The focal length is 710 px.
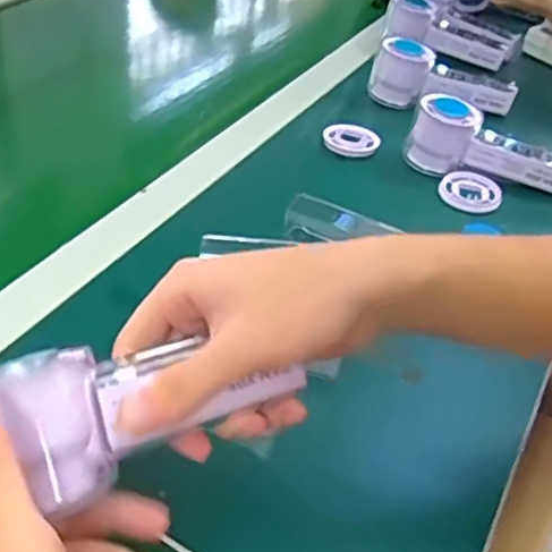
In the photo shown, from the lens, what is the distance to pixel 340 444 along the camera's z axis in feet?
1.49

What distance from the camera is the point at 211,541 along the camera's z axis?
0.41 m

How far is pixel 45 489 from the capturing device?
29.6 cm

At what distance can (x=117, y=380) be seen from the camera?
1.027 ft

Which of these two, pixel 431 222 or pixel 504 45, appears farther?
pixel 504 45

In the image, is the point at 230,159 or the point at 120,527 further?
the point at 230,159

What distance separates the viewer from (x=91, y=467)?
0.30 m

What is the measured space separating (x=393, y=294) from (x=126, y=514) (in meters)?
0.15

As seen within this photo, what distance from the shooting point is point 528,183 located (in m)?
0.64

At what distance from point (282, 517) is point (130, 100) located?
2569 mm

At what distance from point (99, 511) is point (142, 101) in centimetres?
269.3

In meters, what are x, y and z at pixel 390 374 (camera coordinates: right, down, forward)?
(0.072, 0.061, 0.457)

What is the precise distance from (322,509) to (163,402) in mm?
188

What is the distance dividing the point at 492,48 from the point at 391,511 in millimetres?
591

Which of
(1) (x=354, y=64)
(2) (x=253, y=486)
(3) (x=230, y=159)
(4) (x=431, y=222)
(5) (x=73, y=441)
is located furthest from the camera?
(1) (x=354, y=64)

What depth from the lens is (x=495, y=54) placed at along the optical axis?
82.2 cm

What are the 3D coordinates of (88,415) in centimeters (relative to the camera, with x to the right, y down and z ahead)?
(-7.8, 5.7, 29.9)

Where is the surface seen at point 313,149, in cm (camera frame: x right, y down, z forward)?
(3.5, -12.0, 66.2)

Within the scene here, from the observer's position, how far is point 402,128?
0.69 metres

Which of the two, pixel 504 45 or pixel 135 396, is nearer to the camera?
pixel 135 396

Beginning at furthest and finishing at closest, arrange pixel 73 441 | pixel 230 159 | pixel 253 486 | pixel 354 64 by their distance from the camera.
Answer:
pixel 354 64
pixel 230 159
pixel 253 486
pixel 73 441

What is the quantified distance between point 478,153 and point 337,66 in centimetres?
25.8

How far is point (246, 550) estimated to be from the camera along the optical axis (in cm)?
41.8
